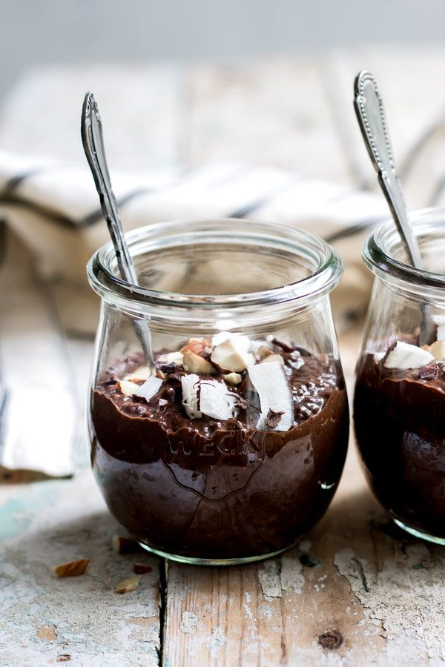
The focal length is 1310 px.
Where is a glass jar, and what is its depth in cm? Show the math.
Location: (218, 387)
Opposite edges: (215, 562), (221, 221)
Size in the image = sqrt((221 - 215)^2 + (562 - 221)^2) = 341 px
Actual size ≈ 9.3 cm
Depth = focal length * actual size / size in the image = 1310 * 9.3 / 341 = 35.7 cm
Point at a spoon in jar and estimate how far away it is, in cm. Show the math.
Location: (387, 174)
Opposite edges: (360, 72), (432, 339)
Size in the image = sqrt((432 - 360)^2 + (339 - 72)^2) = 277 px
Actual size ≈ 7.8 cm
Depth = focal length * actual size / size in the image = 1310 * 7.8 / 277 = 36.9 cm
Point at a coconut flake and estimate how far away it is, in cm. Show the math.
Location: (273, 394)
Opposite edges: (265, 364), (282, 430)
Size in the image = sqrt((282 - 265)^2 + (430 - 364)^2) = 68 px
Actual size ≈ 1.8 cm
Depth = focal length * actual size / size in the image = 1310 * 1.8 / 68 = 34.7 cm
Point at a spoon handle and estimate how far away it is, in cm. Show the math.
Location: (110, 204)
Opposite edges: (85, 95), (150, 364)
Size in the image = sqrt((150 - 85)^2 + (364 - 95)^2) = 277 px
Actual size ≈ 7.6 cm
Depth = focal length * actual size / size in the image = 1310 * 7.6 / 277 = 35.9 cm
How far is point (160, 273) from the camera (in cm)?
40.5
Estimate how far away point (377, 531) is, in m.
0.39
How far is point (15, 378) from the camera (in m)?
0.48
